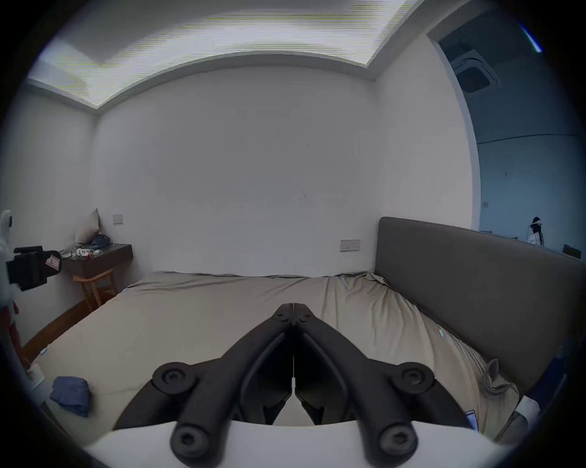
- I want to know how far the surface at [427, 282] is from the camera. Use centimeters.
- About 75.6 centimeters from the camera.
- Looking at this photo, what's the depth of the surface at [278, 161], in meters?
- It's 1.204 meters away.
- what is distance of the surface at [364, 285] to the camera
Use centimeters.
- I'd estimate 118.6 centimeters.
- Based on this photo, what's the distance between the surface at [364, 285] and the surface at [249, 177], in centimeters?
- Best guess: 116.1 centimeters.
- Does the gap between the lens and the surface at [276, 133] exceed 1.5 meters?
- no
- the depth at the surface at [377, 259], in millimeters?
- Roughly 1347 millimeters from the viewpoint.
